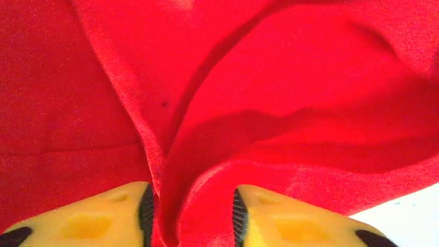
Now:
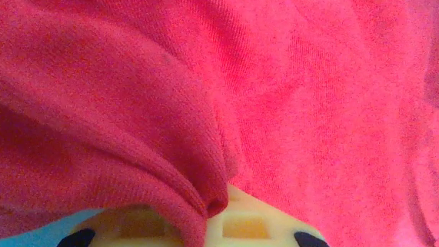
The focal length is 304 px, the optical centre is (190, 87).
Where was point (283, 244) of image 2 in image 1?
on the gripper
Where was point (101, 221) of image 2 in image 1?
on the gripper
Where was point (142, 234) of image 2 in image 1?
on the gripper
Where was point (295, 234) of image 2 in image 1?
on the gripper
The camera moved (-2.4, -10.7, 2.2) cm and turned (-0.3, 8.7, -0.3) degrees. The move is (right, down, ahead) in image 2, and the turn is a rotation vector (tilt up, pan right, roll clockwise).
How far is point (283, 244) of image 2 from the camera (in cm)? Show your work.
In image 1: it moves with the camera, so can't triangulate
Estimated depth: about 6.0 cm
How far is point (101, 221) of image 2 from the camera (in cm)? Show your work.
In image 1: it moves with the camera, so can't triangulate
Estimated depth: about 6.8 cm
